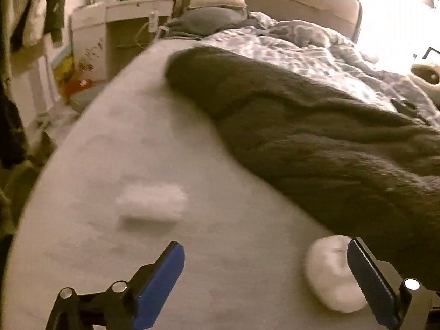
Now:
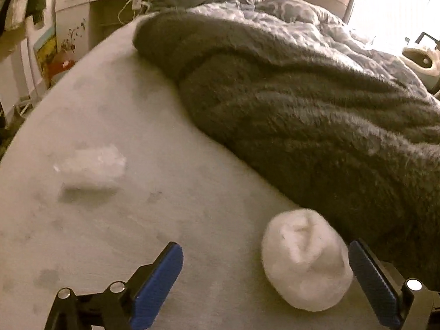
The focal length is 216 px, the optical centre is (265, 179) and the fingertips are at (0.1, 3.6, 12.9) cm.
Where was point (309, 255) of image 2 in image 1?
[345, 269]
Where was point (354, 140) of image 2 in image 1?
[375, 179]
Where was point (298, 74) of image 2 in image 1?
[325, 114]
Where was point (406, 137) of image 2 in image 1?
[416, 171]
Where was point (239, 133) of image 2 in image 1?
[281, 172]
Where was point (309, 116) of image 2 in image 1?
[339, 158]
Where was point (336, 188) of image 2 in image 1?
[361, 217]
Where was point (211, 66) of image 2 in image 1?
[252, 109]
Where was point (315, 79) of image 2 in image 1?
[340, 118]
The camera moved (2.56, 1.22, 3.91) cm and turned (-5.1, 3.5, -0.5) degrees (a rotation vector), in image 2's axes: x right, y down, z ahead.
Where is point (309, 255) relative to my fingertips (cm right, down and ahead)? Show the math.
Match in image 1: (345, 269)
Lens distortion: too large to triangulate
Depth by eye ≈ 10.7 cm
Right of the camera ≈ 2.3 cm
Down from the camera ≈ 4.0 cm
From the fingertips = (right, down, depth) − fingertips = (2.3, 4.0, 10.7) − (0.1, 3.6, 12.9) = (2.2, 0.4, -2.2) cm
Between the fingers? maybe
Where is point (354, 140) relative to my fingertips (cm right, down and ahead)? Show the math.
Match in image 1: (375, 179)
Lens distortion: too large to triangulate
Depth by eye ≈ 14.0 cm
Right of the camera ≈ 6.2 cm
Down from the camera ≈ -2.7 cm
From the fingertips = (right, down, depth) − fingertips = (6.2, -2.7, 14.0) − (0.1, 3.6, 12.9) = (6.1, -6.3, 1.1) cm
Between the fingers? no
